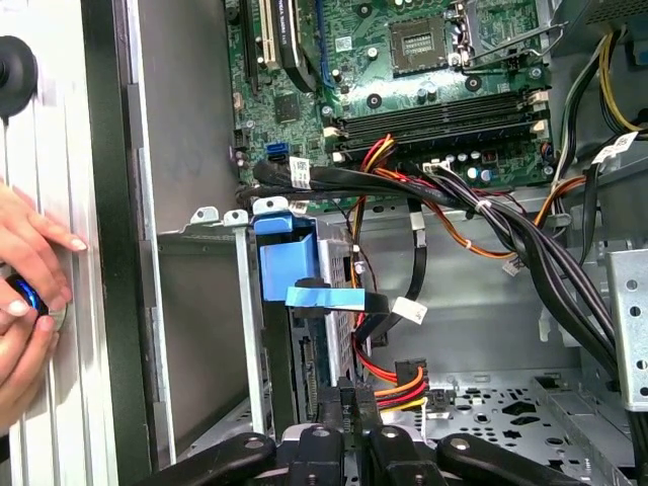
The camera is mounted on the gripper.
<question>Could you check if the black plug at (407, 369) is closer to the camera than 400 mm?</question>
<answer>yes</answer>
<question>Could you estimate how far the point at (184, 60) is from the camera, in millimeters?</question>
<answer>Somewhere near 276 mm.</answer>
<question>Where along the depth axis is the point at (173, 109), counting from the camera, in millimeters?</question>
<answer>The camera is 257 mm from the point at (173, 109).</answer>
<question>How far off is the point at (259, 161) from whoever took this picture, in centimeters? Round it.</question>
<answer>About 28 cm.</answer>
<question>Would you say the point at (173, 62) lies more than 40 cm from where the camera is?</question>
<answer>no</answer>
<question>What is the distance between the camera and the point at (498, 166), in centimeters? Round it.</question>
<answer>Maybe 29 cm.</answer>
